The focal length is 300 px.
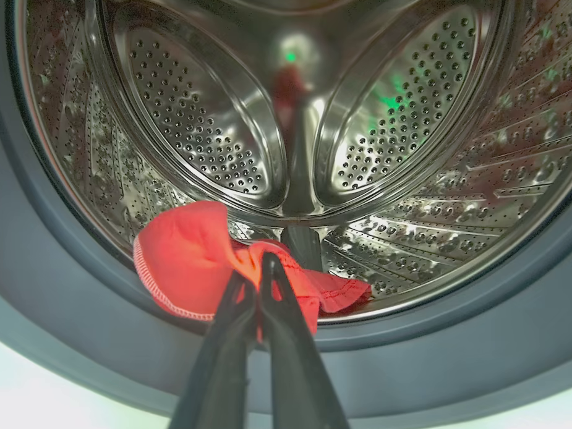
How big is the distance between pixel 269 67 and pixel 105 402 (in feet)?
1.21

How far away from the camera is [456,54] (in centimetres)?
37.0

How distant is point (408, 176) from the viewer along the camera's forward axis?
476mm

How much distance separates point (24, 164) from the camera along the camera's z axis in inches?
5.18

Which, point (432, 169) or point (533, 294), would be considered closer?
point (533, 294)

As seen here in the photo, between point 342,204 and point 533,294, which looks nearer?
point 533,294

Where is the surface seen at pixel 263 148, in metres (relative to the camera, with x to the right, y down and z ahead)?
(-0.033, -0.099, 0.451)

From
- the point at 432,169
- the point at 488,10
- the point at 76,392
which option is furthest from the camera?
the point at 432,169

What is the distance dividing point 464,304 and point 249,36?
345 mm

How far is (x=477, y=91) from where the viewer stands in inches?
15.05

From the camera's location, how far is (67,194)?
0.16 m

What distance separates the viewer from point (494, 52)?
355mm

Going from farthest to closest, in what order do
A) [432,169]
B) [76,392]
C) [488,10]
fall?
[432,169] > [488,10] > [76,392]

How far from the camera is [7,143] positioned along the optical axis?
12.0 cm

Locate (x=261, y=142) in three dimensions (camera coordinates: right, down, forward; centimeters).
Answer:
(-3.7, -10.6, 44.5)

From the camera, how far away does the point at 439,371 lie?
0.19 meters

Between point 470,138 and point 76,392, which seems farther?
point 470,138

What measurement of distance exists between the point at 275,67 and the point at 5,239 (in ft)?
1.10

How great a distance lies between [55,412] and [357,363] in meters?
0.19

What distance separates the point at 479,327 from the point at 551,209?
0.08m

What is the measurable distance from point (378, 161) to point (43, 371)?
1.462 ft

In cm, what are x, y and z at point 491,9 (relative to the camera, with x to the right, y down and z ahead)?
(22.9, -22.8, 33.3)

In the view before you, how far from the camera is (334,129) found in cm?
41.9
